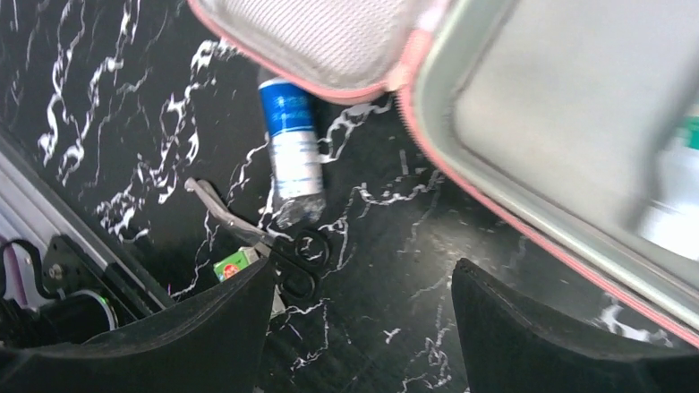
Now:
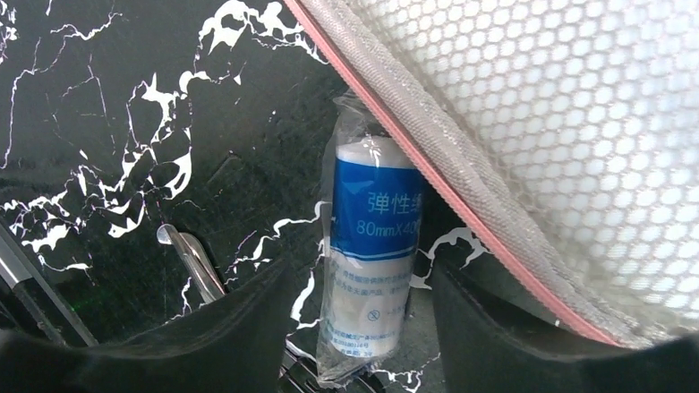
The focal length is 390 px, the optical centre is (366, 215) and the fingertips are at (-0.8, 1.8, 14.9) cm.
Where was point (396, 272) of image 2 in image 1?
[303, 139]
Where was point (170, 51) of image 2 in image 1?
[178, 78]
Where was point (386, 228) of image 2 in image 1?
[287, 114]
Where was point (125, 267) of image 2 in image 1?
[170, 220]
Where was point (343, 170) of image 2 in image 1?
[264, 92]
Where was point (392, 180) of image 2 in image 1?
[284, 90]
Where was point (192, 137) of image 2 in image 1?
[196, 121]
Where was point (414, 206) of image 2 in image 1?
[301, 102]
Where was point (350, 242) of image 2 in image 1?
[273, 127]
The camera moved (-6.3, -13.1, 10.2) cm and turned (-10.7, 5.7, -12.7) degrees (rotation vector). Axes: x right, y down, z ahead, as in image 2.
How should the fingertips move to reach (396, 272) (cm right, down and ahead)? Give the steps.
Match in image 1: (303, 139)
Lens distortion: small
Corrected for the turn = (303, 139) rotated by (10.7, -5.7, 12.7) degrees = (286, 40)
Parallax in y = 40 − 272 = -232 px
Pixels from centre = 40 − 215 = -175 px
Depth = (focal length × move down − pixels from centre × move ahead) / parallax = (390 × (-13.1) − (-175) × 10.2) / (-232) = (-5109 − (-1785)) / (-232) = -3324 / (-232) = 14.3 cm
Right of the camera = (x − centre x) × depth / focal length = (396 − 366) × 14.3 / 390 = 1.1 cm
Down from the camera = (y − centre y) × depth / focal length = (272 − 215) × 14.3 / 390 = 2.1 cm
From the fingertips = (right, down, depth) − fingertips = (1.1, 2.1, 14.3) − (-0.8, 1.8, 14.9) = (1.9, 0.3, -0.6) cm
Would closing now pinch that exact spot? yes
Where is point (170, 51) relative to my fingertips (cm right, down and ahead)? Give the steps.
Match in image 1: (178, 78)
Lens distortion: small
Corrected for the turn = (178, 78) rotated by (10.7, -5.7, 12.7) degrees = (155, -72)
Parallax in y = -72 − 51 = -123 px
Pixels from centre = -72 − 215 = -287 px
Depth = (focal length × move down − pixels from centre × move ahead) / parallax = (390 × (-13.1) − (-287) × 10.2) / (-123) = (-5109 − (-2927.4)) / (-123) = -2181.6 / (-123) = 17.7 cm
Right of the camera = (x − centre x) × depth / focal length = (170 − 366) × 17.7 / 390 = -8.9 cm
Down from the camera = (y − centre y) × depth / focal length = (51 − 215) × 17.7 / 390 = -7.4 cm
From the fingertips = (right, down, depth) − fingertips = (-8.9, -7.4, 17.7) − (-0.8, 1.8, 14.9) = (-8.1, -9.2, 2.8) cm
Would closing now pinch that exact spot? no
